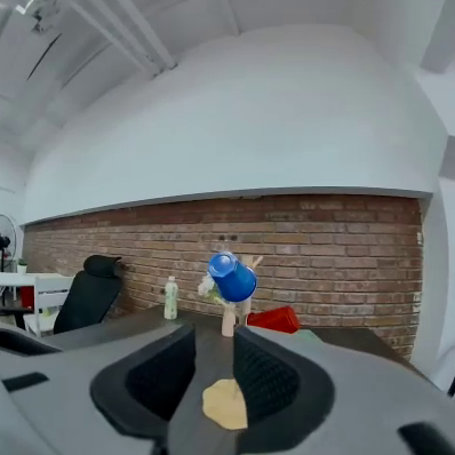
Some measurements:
Quick one: depth of the blue cup? Answer in a sentence. The blue cup lies at roughly 263 millimetres from the camera.
need width of the blue cup
Answer in a sentence. The width across the blue cup works out to 54 millimetres.
